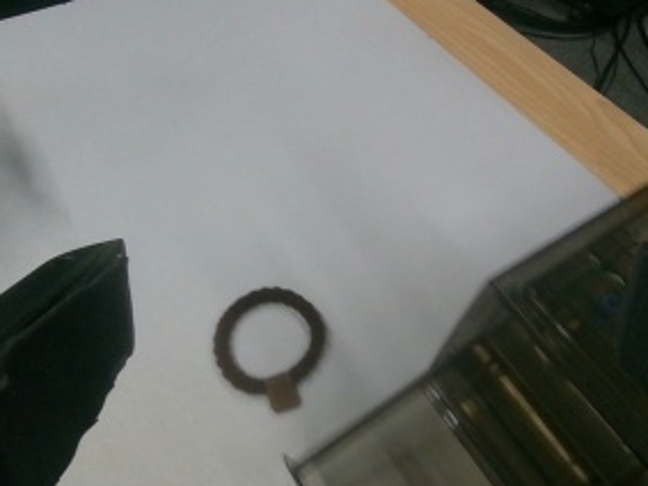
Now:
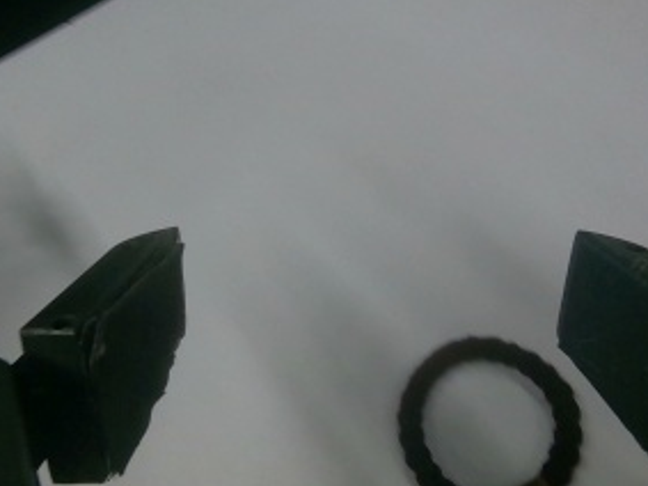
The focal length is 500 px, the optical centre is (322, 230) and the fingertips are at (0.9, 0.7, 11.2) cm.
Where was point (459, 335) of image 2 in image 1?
[264, 287]
